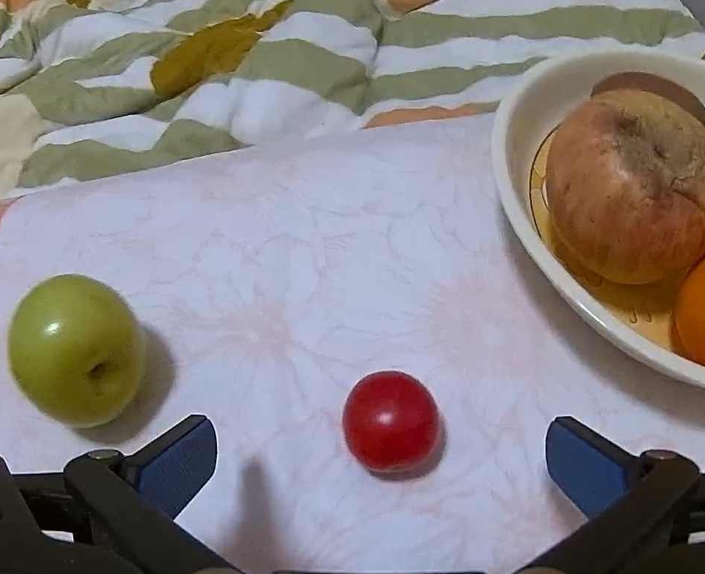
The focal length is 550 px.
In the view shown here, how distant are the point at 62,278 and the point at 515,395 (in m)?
0.166

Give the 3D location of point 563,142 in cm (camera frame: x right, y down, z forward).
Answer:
(7.4, -5.1, 17.9)

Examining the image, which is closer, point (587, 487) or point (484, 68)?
point (587, 487)

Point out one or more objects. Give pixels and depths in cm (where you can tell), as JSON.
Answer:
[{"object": "large reddish apple", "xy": [636, 199], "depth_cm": 15.7}, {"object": "small red fruit", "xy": [391, 431], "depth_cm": 16.5}, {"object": "cream bowl", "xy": [526, 190]}]

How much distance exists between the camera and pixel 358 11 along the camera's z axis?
0.628 metres

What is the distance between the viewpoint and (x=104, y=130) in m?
0.592

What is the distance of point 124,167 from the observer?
0.546 m

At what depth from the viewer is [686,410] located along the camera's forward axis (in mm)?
177

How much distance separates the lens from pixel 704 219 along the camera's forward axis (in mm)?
155

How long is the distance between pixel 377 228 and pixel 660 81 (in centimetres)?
15.2

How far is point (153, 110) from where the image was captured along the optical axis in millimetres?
609

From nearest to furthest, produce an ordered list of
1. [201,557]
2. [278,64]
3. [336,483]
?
[201,557] → [336,483] → [278,64]

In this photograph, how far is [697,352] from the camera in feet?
0.535

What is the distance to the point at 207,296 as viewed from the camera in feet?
0.734

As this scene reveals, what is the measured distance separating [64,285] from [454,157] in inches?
7.12

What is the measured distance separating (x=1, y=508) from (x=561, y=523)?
161 millimetres

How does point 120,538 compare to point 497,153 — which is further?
point 497,153

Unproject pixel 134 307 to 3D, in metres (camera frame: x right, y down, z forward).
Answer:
(-0.093, 0.008, 0.224)
